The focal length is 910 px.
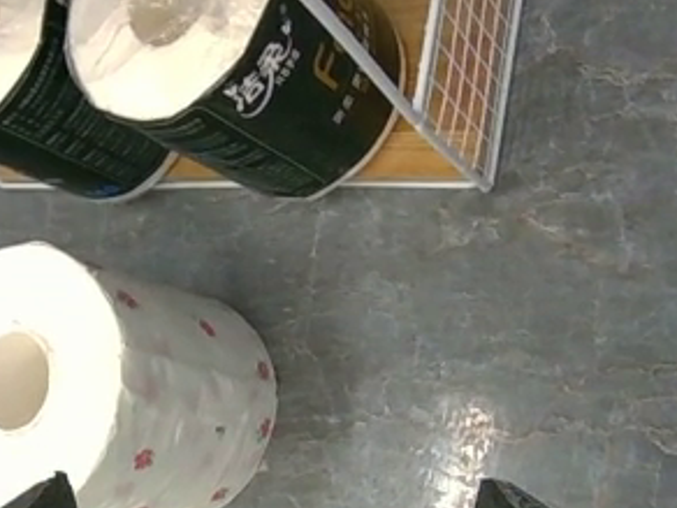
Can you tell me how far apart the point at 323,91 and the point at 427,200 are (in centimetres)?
7.7

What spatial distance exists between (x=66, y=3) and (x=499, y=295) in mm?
213

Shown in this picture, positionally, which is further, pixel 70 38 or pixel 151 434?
pixel 70 38

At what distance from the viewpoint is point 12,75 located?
0.369 metres

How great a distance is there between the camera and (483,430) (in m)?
0.368

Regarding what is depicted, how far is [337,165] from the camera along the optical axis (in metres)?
0.392

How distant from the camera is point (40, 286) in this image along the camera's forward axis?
34.1 centimetres

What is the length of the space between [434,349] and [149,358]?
0.124 meters

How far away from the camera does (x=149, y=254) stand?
47.0cm

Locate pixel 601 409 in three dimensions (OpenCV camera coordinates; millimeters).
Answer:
(101, 60, 350)

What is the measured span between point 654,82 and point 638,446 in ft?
0.468

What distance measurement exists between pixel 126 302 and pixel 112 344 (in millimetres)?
21

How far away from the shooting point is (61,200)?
0.508 metres

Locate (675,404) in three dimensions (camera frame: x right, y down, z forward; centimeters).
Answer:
(12.5, 5.6, 33.9)

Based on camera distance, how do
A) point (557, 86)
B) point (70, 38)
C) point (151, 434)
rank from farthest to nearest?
point (557, 86) > point (70, 38) > point (151, 434)

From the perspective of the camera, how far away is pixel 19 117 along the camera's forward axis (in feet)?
1.243

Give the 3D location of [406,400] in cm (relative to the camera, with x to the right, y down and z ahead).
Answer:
(2.9, 6.3, 38.7)

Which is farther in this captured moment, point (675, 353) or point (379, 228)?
point (379, 228)

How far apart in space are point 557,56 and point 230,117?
14.6cm

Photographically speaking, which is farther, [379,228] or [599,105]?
[379,228]

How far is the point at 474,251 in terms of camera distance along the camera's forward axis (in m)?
0.389

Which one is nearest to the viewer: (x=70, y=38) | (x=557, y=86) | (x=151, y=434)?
(x=151, y=434)

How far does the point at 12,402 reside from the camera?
0.339 meters
